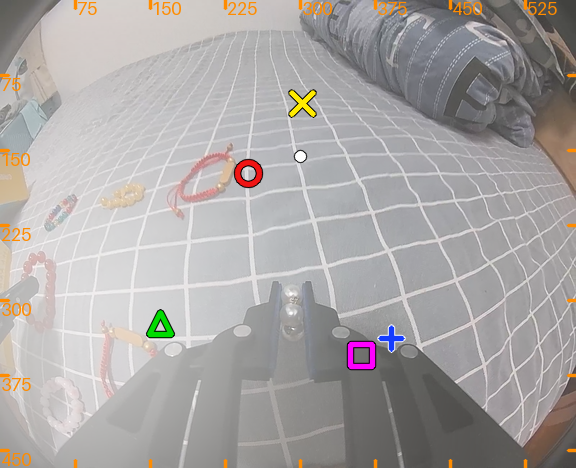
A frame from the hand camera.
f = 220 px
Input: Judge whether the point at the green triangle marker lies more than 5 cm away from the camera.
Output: Yes.
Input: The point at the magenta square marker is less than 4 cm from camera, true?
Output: No.
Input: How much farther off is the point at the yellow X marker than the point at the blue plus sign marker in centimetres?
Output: ~18.8 cm.
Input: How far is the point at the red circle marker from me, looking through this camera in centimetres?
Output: ~20.2 cm.
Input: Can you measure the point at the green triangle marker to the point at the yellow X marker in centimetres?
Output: ~34.4 cm.
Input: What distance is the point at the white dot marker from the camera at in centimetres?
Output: ~21.5 cm.
